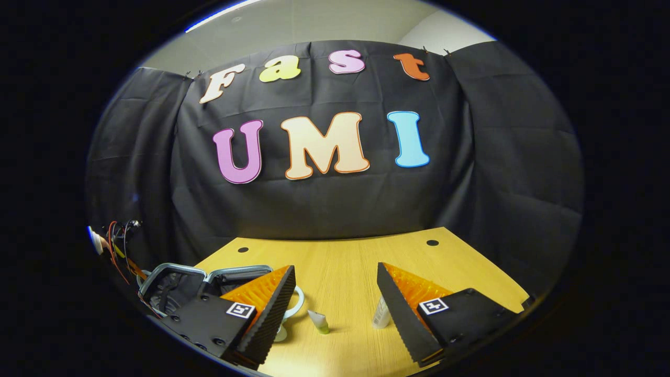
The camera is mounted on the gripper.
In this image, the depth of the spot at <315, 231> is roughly 74.4 cm.
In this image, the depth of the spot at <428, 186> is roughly 70.0 cm.
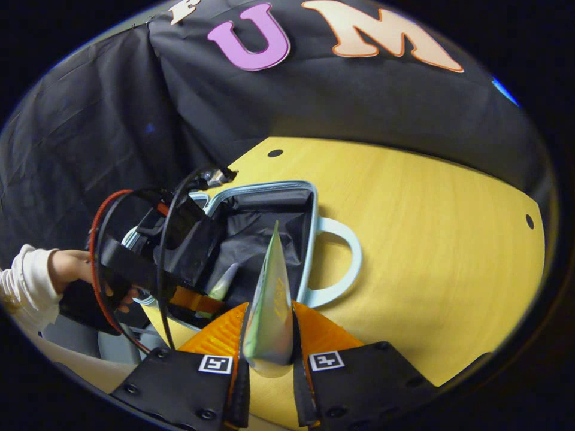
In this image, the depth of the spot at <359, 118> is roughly 45.7 cm.
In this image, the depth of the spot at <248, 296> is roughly 28.7 cm.
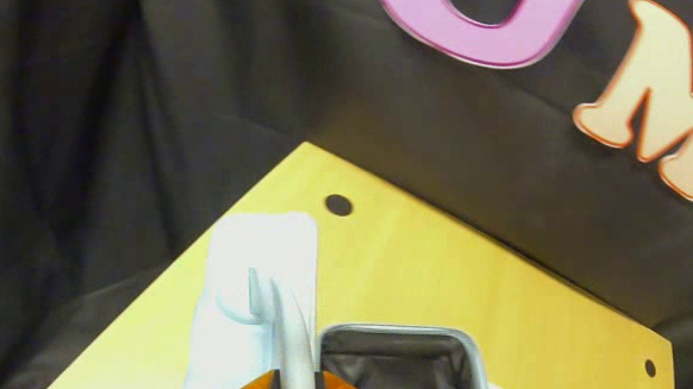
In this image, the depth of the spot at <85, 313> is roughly 82.1 cm.
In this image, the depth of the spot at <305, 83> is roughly 70.2 cm.
